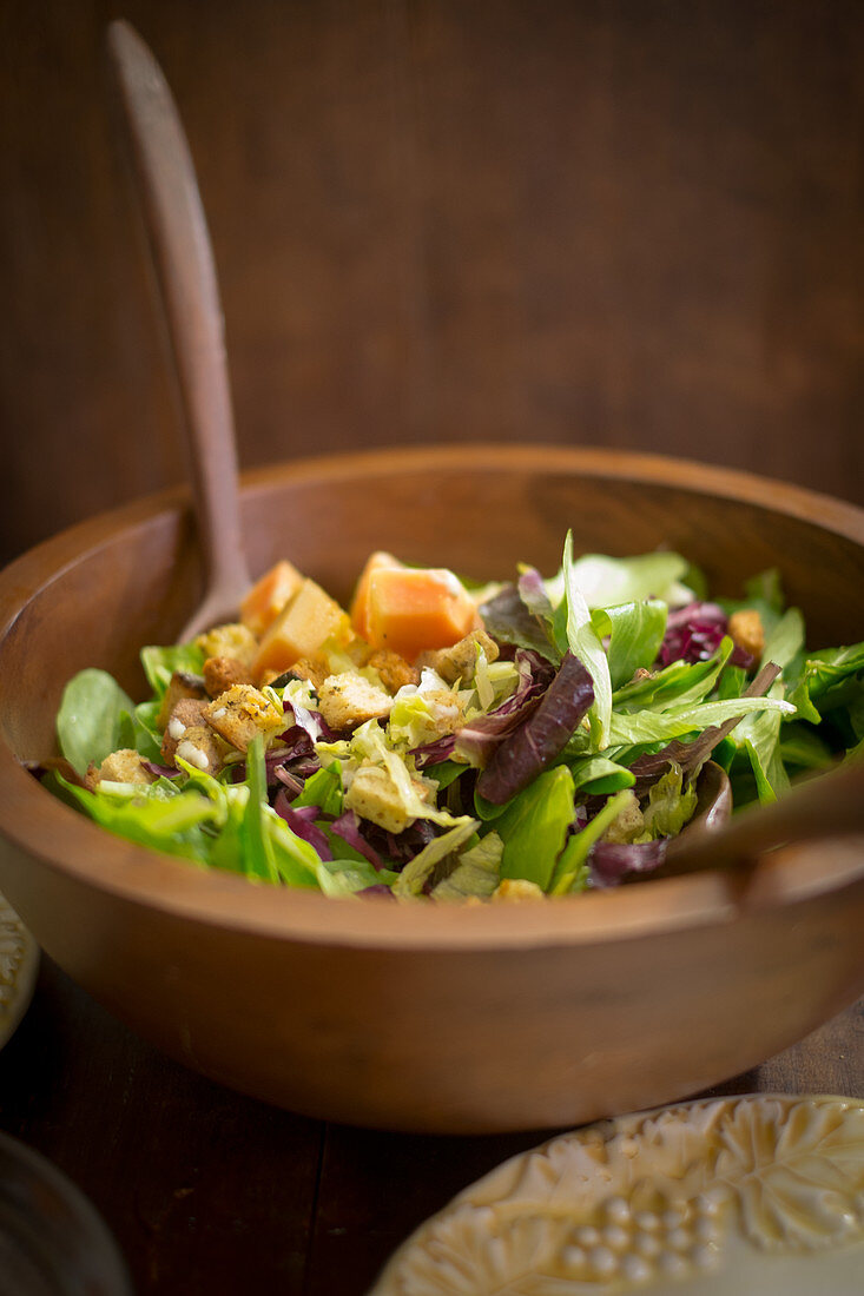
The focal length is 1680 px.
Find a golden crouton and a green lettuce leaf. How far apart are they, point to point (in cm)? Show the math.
Golden crouton: pixel (244, 715), depth ≈ 50.2 cm
Green lettuce leaf: pixel (588, 648), depth ≈ 50.3 cm
Difference in the image plane ≈ 10.5 cm
Depth difference = 50.3 - 50.2 = 0.1 cm
Distance = √(difference in the image plane² + depth difference²) = √(10.5² + 0.1²) = 10.5 cm
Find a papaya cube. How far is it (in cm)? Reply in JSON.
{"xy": [417, 609], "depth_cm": 53.5}
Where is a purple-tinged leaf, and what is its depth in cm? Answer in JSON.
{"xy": [698, 742], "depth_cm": 48.6}
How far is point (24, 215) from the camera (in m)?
0.757
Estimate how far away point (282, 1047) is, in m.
0.416
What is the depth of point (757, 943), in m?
0.405
